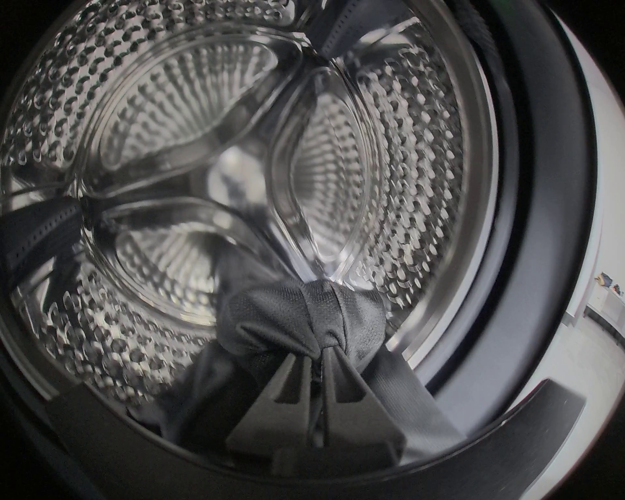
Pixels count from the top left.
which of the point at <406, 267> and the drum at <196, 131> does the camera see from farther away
the point at <406, 267>
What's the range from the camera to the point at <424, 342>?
approx. 102 mm
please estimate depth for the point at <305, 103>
approx. 195 mm
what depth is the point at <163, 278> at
approx. 204 mm
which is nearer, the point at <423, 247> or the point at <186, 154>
the point at <186, 154>
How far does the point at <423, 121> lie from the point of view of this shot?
approx. 166 mm
